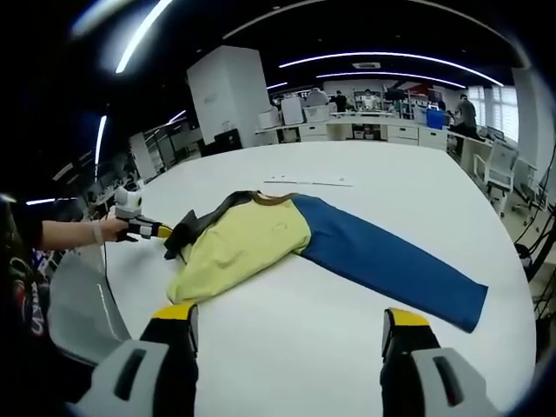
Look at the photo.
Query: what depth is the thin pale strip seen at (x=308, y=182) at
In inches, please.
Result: About 21 in from the camera.
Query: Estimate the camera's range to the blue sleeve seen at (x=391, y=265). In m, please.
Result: 0.23 m from the camera.
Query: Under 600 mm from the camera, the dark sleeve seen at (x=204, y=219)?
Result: yes
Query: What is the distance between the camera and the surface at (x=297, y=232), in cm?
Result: Its depth is about 32 cm.
